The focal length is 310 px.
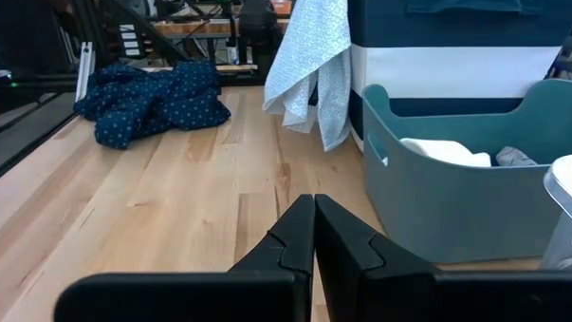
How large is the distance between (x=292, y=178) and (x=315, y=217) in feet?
1.03

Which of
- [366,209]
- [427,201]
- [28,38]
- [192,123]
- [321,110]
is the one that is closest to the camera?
[427,201]

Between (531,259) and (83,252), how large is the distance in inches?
16.62

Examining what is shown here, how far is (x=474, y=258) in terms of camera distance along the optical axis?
0.27m

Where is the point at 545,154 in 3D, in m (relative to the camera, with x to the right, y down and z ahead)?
(0.331, -0.008, 0.384)

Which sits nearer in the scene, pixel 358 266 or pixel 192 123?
pixel 358 266

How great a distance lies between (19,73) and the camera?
27.26 inches

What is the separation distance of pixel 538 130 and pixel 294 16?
339 millimetres

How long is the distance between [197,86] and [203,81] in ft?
0.07

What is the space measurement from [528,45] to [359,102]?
20.2 cm

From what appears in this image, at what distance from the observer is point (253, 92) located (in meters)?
0.68

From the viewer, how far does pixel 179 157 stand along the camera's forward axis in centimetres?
45.1

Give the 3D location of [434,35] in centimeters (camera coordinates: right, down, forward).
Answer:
(16.9, -14.2, 34.5)

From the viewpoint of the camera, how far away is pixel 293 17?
1.246ft

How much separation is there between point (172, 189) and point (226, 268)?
0.15m

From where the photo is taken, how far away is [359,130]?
0.44m

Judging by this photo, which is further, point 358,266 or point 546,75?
point 546,75

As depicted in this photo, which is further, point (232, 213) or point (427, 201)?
point (232, 213)

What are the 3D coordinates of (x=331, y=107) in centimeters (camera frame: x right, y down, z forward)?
(6.0, -7.0, 40.9)

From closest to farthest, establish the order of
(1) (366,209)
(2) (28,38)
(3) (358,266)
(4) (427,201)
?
1. (3) (358,266)
2. (4) (427,201)
3. (1) (366,209)
4. (2) (28,38)

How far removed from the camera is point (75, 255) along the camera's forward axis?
29.9 cm

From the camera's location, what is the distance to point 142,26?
0.65m

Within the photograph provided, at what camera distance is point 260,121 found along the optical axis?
551 millimetres
